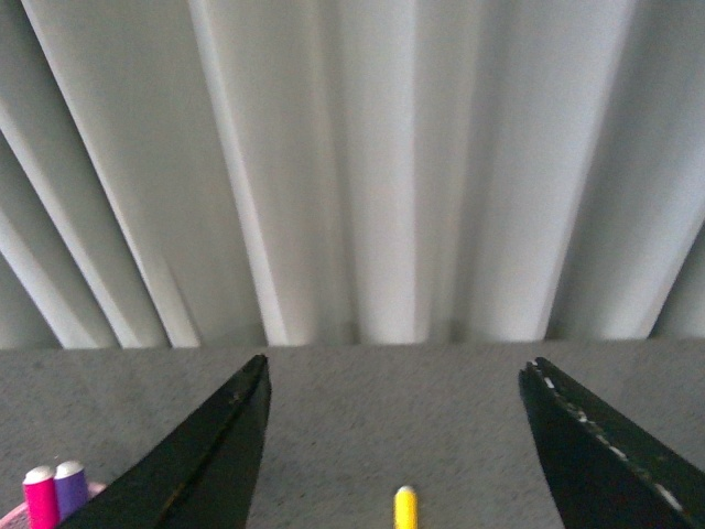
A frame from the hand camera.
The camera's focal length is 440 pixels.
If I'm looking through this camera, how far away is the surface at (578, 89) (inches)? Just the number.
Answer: 12.9
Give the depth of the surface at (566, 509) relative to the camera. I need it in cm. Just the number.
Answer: 8.2
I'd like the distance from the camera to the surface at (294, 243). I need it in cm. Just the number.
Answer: 45.5
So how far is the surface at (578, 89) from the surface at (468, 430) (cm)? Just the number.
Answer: 30.0
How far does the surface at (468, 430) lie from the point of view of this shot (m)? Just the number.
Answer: 0.403
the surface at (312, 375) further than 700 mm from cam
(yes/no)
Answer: No
